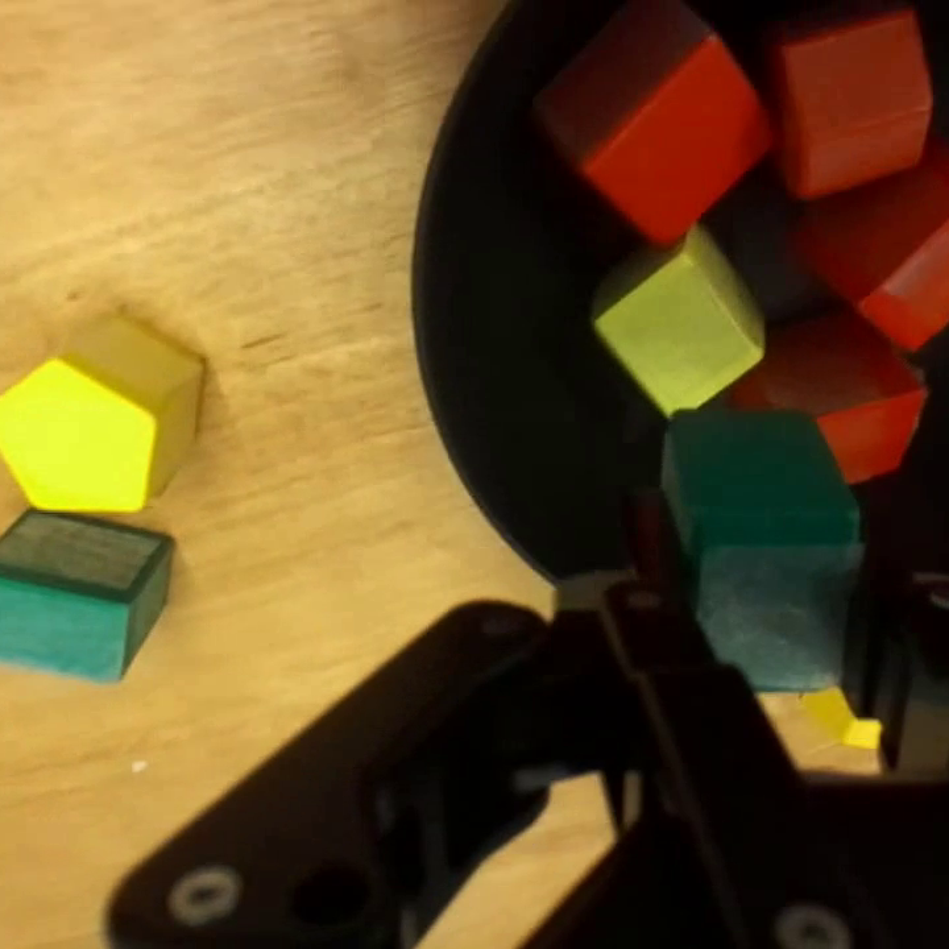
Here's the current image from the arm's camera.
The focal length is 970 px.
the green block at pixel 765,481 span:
49 millimeters.
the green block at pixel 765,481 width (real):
26 millimeters.
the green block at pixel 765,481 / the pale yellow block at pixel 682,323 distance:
85 millimeters.
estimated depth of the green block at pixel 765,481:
151 millimeters.
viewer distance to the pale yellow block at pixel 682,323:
227 millimeters.
